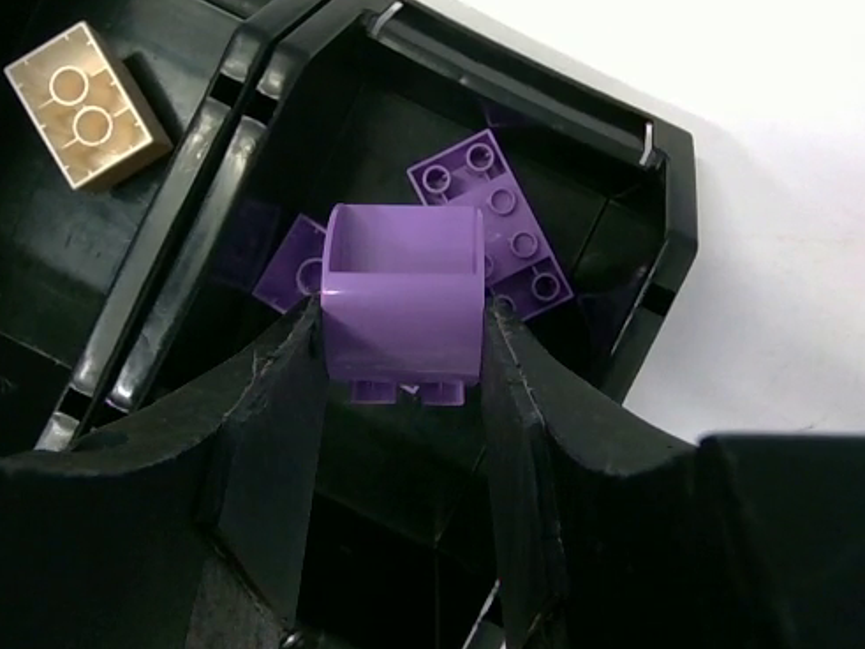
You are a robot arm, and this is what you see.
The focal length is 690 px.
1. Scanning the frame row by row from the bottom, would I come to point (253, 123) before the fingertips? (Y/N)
N.
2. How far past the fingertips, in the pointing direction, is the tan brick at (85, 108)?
Approx. 9.4cm.
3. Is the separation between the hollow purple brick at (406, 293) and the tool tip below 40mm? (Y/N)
Y.
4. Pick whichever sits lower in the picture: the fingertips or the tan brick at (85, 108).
The fingertips.
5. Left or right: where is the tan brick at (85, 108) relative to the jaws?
Left.
